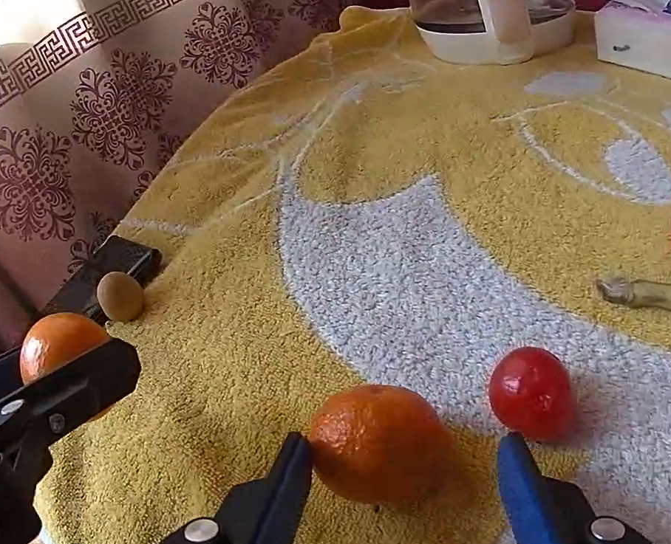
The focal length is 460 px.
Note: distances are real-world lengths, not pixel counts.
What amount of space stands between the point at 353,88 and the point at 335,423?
293 millimetres

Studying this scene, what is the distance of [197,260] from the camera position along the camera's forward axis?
0.842 feet

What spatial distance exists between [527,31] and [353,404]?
0.973 ft

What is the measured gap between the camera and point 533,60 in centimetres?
32.3

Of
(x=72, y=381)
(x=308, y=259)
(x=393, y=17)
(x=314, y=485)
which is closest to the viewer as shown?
(x=72, y=381)

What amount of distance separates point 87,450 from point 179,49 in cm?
61.7

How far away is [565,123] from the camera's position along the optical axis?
23.6 cm

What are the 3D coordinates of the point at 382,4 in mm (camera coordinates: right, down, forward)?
(80, -585, 863)

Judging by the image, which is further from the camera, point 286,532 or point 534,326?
point 534,326

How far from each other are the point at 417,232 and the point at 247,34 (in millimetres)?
566

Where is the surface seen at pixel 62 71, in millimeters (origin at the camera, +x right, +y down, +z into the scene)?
(-337, -251, 441)

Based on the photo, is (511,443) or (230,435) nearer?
(511,443)

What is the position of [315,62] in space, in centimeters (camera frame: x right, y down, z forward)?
(-2.4, -20.6, 41.3)

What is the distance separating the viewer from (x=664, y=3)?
250 mm

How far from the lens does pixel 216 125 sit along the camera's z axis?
38.0cm

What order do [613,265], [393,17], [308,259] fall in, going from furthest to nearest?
[393,17], [308,259], [613,265]

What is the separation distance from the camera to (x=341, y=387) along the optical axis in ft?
0.55

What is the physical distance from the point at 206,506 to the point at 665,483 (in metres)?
0.16

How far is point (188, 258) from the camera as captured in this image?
26.2 centimetres

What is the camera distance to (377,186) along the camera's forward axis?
0.26m

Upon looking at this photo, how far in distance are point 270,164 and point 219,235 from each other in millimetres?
73

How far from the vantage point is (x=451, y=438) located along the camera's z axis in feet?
0.46

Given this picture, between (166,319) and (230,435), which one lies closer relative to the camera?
(230,435)
